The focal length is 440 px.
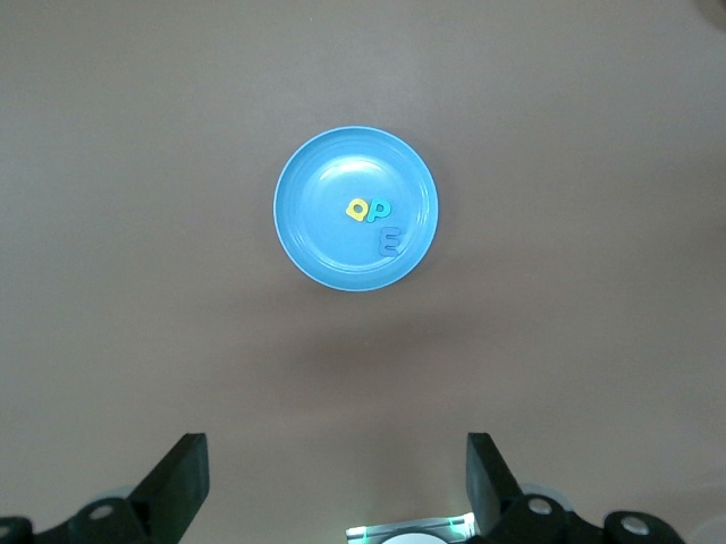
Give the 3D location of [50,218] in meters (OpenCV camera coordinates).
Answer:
(-0.399, -0.074, 0.550)

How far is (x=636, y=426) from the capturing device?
2.047 feet

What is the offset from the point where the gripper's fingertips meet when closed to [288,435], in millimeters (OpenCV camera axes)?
(-100, 163, 457)

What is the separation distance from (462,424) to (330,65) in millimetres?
502

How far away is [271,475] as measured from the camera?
63.6 centimetres

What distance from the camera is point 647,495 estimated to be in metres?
0.650

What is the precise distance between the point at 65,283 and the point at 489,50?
1.989 feet

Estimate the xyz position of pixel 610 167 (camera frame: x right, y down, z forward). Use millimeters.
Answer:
(304, -137, 542)

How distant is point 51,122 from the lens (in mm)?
524

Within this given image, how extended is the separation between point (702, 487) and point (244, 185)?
2.573 ft

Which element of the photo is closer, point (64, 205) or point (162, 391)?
point (64, 205)

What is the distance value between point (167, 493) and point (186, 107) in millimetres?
507

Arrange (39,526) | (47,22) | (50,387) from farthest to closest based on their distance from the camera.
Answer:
(39,526) > (50,387) > (47,22)

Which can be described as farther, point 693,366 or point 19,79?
point 693,366

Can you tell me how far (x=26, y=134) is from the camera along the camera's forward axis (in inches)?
20.75

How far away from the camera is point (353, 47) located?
510 millimetres

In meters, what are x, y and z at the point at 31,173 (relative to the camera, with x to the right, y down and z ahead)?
(-0.414, -0.127, 0.538)

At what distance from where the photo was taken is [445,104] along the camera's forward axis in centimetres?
52.5

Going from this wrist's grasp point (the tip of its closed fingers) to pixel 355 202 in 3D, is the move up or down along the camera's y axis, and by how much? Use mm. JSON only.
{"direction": "up", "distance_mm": 154}

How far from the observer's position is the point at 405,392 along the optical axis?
608mm

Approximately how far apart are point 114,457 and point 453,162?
0.623m

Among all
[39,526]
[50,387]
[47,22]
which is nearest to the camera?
[47,22]

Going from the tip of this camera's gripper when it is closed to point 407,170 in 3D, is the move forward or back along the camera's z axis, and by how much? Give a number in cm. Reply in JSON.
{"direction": "forward", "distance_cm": 36.7}

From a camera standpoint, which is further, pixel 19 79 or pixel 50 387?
pixel 50 387

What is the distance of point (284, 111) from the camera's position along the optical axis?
0.525 m

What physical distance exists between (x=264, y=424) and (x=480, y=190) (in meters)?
0.431

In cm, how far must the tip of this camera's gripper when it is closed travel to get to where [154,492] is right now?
6.8
